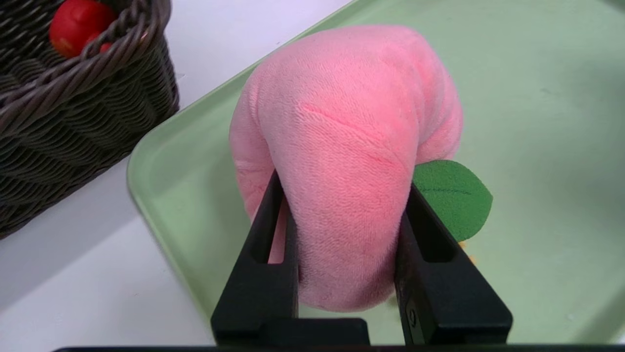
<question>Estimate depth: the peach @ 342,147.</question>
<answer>8.4 centimetres.</answer>
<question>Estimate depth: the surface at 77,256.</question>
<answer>20.4 centimetres.</answer>
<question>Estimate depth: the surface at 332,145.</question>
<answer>8.4 centimetres.</answer>
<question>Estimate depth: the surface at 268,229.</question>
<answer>9.1 centimetres.</answer>
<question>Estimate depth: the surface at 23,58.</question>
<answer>26.1 centimetres.</answer>
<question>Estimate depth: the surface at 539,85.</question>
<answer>22.4 centimetres.</answer>
